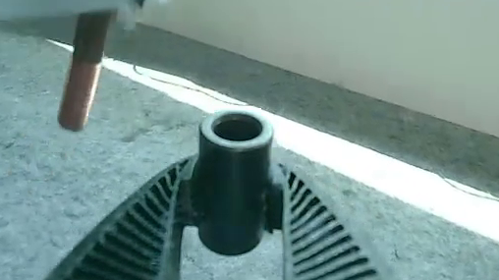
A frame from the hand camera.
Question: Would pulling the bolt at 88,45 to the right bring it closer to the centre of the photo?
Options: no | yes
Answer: yes

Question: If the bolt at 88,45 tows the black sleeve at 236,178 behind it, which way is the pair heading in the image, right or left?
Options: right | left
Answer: left

